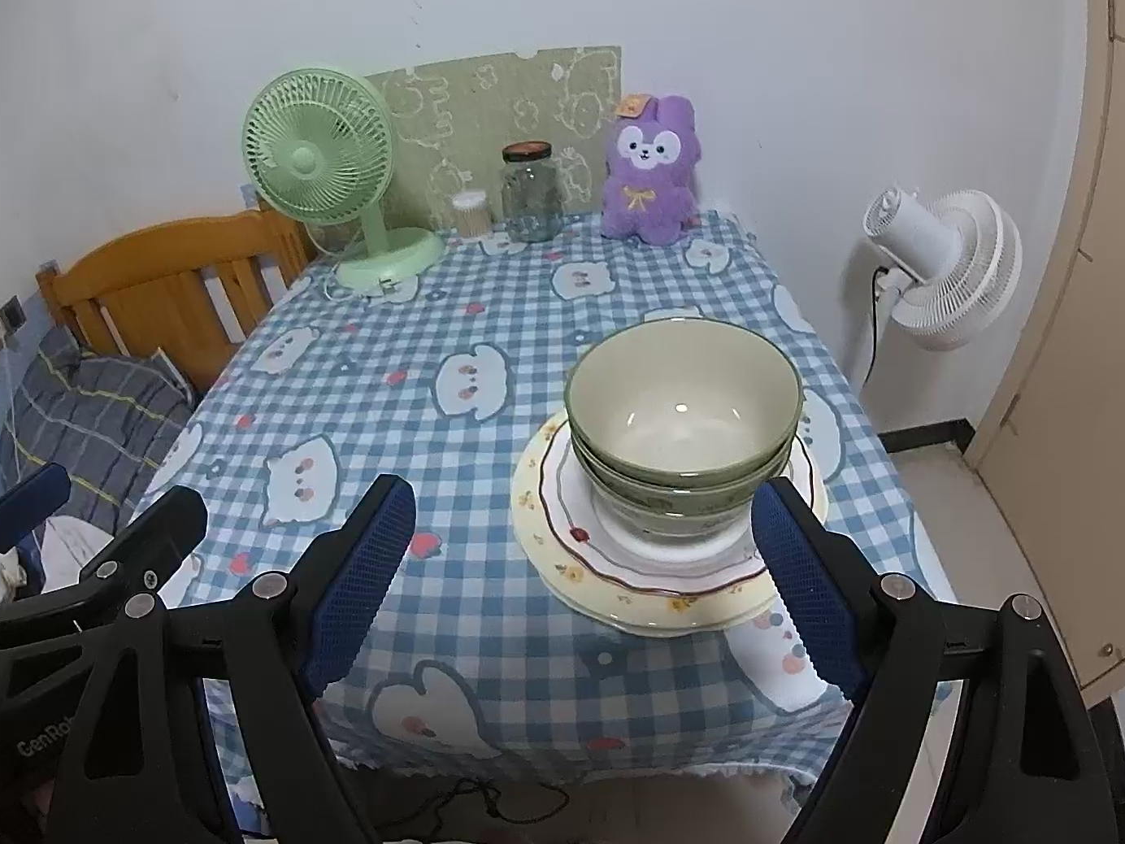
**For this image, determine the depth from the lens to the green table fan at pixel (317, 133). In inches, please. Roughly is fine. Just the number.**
19

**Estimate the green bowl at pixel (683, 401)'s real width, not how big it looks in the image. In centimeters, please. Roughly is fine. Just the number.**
12

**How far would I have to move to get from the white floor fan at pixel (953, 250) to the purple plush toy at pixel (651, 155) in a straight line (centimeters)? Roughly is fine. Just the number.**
49

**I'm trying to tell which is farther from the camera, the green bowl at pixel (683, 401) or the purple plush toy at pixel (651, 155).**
purple plush toy

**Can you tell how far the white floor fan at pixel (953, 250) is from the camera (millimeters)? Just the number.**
608

